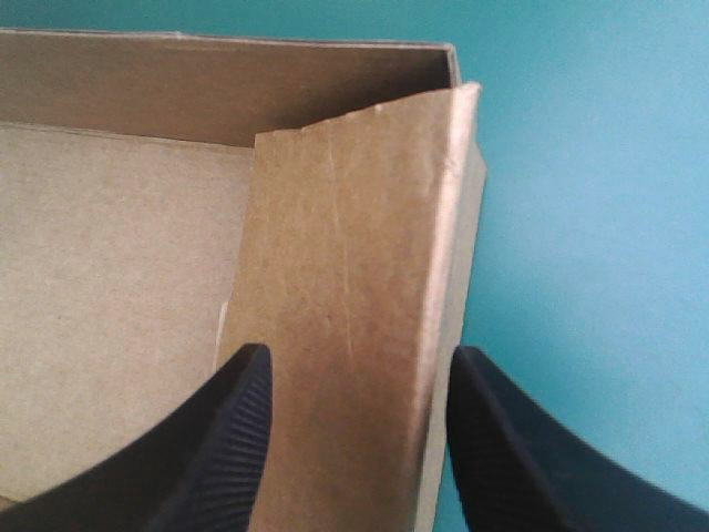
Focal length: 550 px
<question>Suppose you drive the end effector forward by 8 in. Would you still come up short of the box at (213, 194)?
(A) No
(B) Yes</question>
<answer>A</answer>
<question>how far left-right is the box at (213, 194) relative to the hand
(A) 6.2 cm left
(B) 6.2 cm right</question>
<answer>A</answer>
